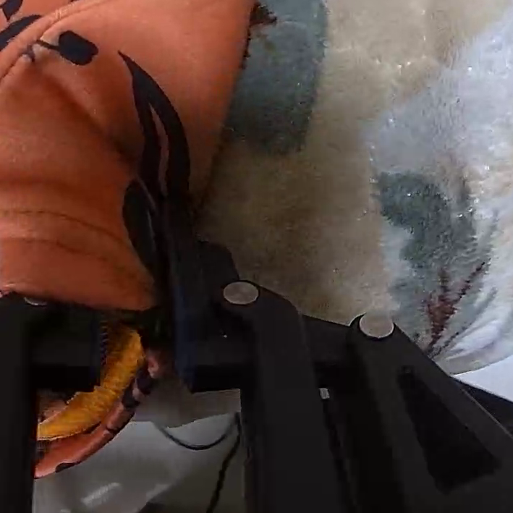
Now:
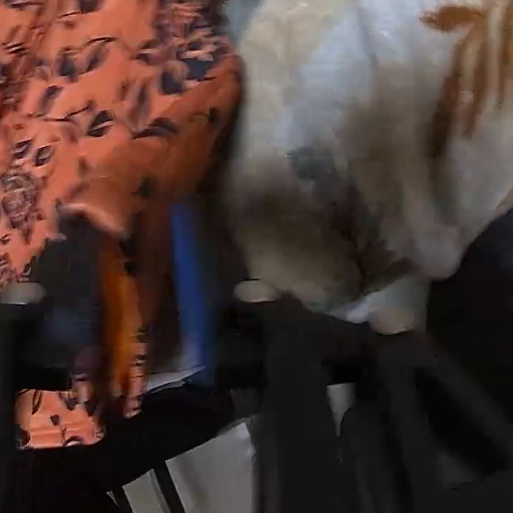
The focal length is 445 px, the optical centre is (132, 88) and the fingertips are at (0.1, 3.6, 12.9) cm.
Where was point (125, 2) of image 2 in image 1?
out of view
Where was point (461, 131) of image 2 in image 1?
out of view
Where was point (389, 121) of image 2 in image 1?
out of view
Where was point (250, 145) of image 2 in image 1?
[313, 143]
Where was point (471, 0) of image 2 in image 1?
out of view
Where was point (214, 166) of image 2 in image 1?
[224, 151]
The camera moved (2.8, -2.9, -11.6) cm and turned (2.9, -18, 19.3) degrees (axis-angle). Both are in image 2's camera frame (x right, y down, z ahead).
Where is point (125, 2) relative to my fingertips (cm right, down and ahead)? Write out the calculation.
In image 1: out of view, so can't triangulate
Estimated depth ≈ 28.8 cm
Right of the camera = (x − centre x) × depth / focal length = (125 − 132) × 28.8 / 445 = -0.5 cm
Down from the camera = (y − centre y) × depth / focal length = (2 − 88) × 28.8 / 445 = -5.6 cm
Offset = (right, down, depth) − fingertips = (-0.5, -5.6, 28.8) − (0.1, 3.6, 12.9) = (-0.6, -9.2, 15.9) cm
Between the fingers? no
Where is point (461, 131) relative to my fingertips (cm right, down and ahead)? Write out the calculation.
In image 1: out of view, so can't triangulate
Estimated depth ≈ 13.1 cm
Right of the camera ≈ 12.2 cm
Down from the camera ≈ 1.6 cm
Offset = (right, down, depth) − fingertips = (12.2, 1.6, 13.1) − (0.1, 3.6, 12.9) = (12.1, -2.0, 0.2) cm
Between the fingers? no
